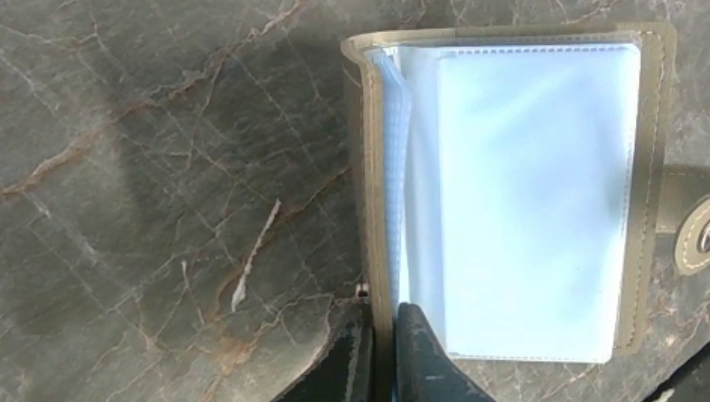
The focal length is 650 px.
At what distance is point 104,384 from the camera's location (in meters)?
0.173

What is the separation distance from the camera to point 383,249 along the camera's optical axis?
13.0 centimetres

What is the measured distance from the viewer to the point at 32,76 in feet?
0.510

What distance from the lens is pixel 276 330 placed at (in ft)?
0.651

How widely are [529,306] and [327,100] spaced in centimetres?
8.5

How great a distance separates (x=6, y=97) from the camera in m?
0.153

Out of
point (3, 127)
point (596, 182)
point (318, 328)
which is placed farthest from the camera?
point (318, 328)

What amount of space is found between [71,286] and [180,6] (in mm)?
76

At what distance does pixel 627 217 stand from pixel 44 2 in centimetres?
15.6

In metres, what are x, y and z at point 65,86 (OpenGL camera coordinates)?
(-0.068, 0.027, -0.160)

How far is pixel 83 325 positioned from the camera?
168mm

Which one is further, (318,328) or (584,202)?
(318,328)

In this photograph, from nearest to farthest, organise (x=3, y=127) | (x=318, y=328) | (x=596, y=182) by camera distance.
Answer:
(x=3, y=127) < (x=596, y=182) < (x=318, y=328)

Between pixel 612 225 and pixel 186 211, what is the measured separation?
4.62 inches

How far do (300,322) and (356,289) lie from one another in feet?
0.071

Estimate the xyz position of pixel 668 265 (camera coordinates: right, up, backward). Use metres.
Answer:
(0.155, -0.032, -0.311)

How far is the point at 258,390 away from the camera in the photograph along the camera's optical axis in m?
0.198

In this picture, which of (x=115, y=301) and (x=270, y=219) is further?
(x=270, y=219)

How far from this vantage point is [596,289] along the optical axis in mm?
184

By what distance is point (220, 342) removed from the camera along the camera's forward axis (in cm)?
18.9

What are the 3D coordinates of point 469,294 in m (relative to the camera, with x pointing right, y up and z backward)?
(0.033, -0.027, -0.187)

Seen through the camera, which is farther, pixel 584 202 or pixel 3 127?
pixel 584 202

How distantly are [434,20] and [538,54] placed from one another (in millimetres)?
57
